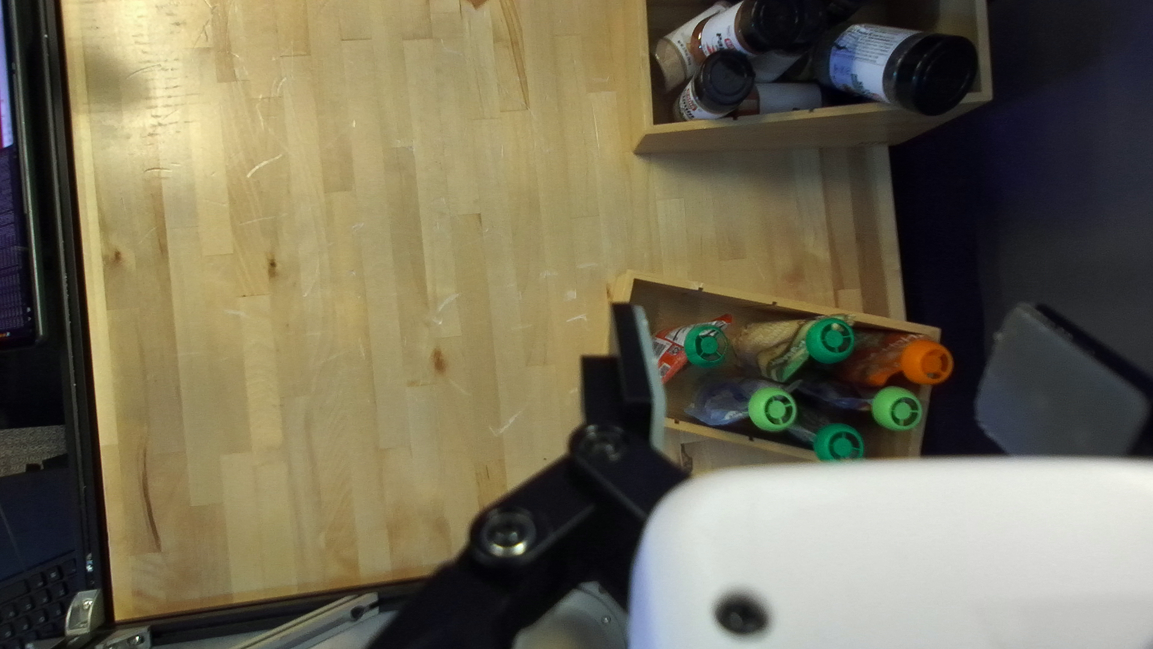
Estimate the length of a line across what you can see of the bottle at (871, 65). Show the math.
Physical span ≈ 13.1 cm
Edge pixels: (813, 58), (974, 79)
Span in the image = √((974 - 813)² + (79 - 58)²) = 162 px
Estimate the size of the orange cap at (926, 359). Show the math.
Physical span ≈ 3.2 cm
Edge pixels: (926, 339), (926, 384)
Span in the image = 384 - 339 = 45 px
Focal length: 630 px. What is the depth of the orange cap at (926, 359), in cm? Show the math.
Distance from the camera = focal length × physical span / span in the image = 630 × 3.2 / 45 = 44.8 cm
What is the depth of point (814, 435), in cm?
56.2
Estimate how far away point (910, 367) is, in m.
0.46
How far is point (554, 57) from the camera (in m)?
0.60
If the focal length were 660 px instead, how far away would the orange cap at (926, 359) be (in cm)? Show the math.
Distance from the camera = focal length × physical span / span in the image = 660 × 3.2 / 45 = 46.9 cm
